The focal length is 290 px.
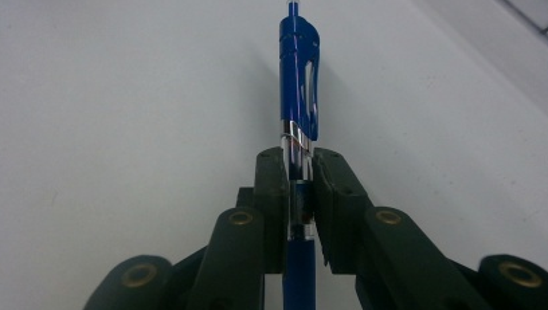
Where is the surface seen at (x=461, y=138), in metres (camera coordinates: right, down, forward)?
(0.093, -0.008, 0.145)

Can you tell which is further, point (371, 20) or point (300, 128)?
point (371, 20)

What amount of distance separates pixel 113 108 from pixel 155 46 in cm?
3.9

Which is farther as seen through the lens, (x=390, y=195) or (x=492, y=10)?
(x=492, y=10)

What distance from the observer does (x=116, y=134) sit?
0.14m

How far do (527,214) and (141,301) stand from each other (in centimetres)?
16.6

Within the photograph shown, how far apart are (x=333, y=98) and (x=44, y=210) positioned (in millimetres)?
144

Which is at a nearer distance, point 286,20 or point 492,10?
point 286,20

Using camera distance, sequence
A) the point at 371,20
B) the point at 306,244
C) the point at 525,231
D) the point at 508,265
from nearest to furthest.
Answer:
the point at 508,265, the point at 306,244, the point at 525,231, the point at 371,20

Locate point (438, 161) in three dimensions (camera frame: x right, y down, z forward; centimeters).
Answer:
(8.0, 0.3, 14.1)

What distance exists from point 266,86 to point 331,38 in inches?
1.77

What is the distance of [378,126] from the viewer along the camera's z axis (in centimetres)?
14.5

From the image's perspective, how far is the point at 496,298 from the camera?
53 mm

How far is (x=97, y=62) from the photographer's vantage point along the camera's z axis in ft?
0.49

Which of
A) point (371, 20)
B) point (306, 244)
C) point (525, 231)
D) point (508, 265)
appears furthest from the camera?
point (371, 20)

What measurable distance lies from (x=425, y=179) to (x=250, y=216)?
10.3 centimetres

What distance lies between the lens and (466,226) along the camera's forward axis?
0.440 ft

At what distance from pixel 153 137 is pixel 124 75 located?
0.123 ft

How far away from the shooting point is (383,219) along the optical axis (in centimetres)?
6.9

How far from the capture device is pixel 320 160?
0.09m

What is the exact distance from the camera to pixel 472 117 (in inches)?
5.82

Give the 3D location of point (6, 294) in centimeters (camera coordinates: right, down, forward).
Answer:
(-11.2, 5.8, 12.0)

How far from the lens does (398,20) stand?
0.527 feet
